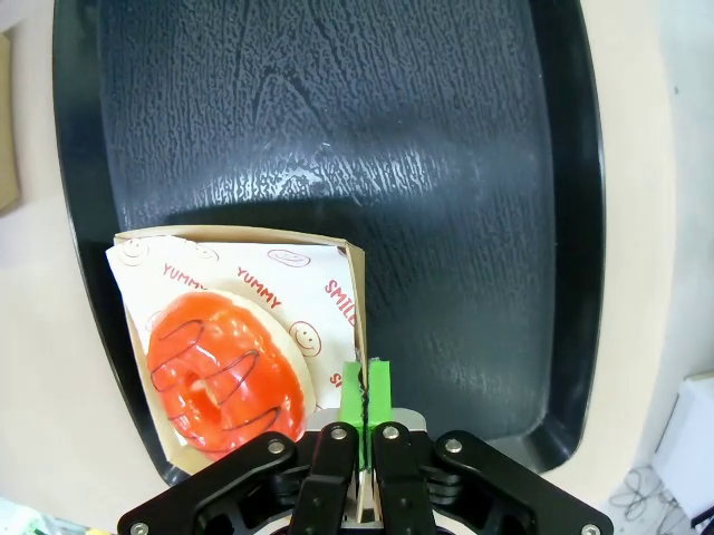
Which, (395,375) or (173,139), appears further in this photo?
(395,375)

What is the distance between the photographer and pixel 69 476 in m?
0.28

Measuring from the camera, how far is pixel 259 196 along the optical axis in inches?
8.02

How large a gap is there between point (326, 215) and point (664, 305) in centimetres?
23.3

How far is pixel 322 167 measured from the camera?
19.9cm

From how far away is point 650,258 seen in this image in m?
0.21

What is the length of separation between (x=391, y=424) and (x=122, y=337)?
0.607 feet

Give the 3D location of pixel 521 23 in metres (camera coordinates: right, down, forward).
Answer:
(0.085, -0.135, 0.175)

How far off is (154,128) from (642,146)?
11.16 inches

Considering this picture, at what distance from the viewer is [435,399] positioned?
23.7 centimetres

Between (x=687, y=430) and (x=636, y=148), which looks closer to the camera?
(x=636, y=148)

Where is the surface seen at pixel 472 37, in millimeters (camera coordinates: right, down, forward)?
(57, -123, 179)

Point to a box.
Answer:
(234, 236)

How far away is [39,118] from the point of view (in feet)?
0.63

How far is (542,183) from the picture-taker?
0.20 meters

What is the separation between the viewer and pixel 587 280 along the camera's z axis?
0.646ft

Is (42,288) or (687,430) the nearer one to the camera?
(42,288)

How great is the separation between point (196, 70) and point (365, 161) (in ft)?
0.34
